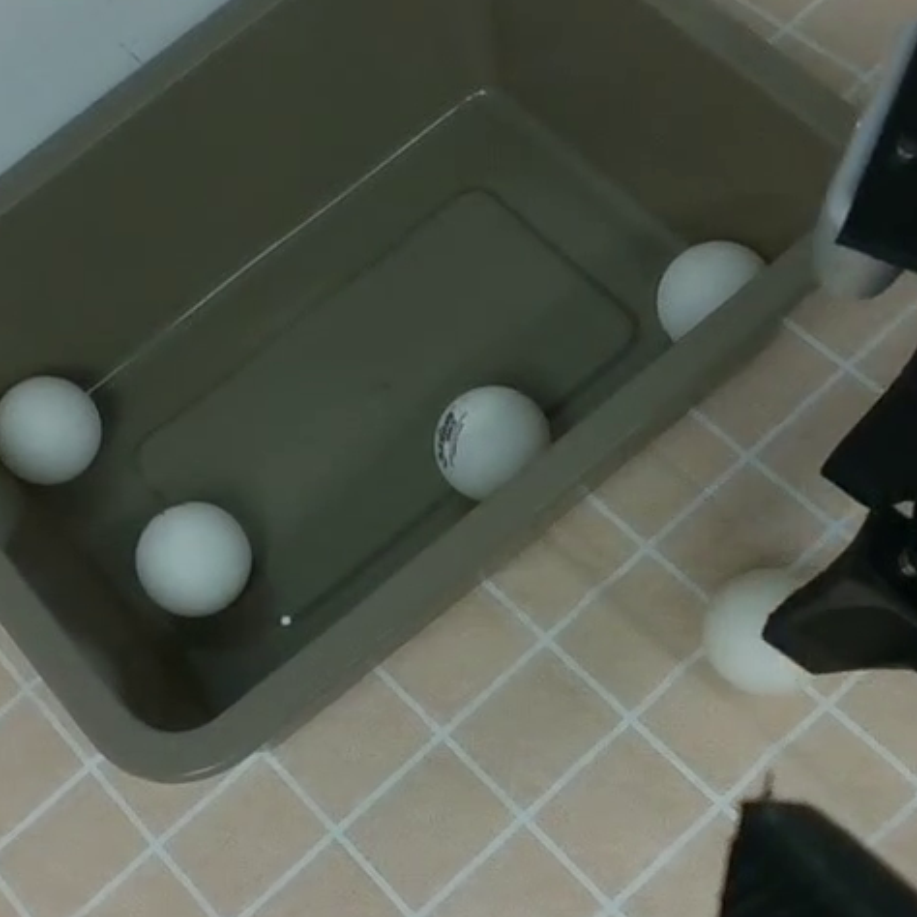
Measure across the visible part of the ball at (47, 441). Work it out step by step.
Actual span ≈ 3.9 cm
Edges: (47, 376), (47, 484)
Apparent span = 484 − 376 = 108 px
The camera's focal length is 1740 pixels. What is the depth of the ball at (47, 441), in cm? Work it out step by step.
Distance = focal length × actual span ÷ apparent span = 1740 × 3.9 ÷ 108 = 62.8 cm
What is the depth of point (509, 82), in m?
0.679
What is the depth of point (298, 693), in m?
0.500
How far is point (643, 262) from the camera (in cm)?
64.0
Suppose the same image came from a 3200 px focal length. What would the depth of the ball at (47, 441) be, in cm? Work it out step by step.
Distance = focal length × actual span ÷ apparent span = 3200 × 3.9 ÷ 108 = 115.6 cm
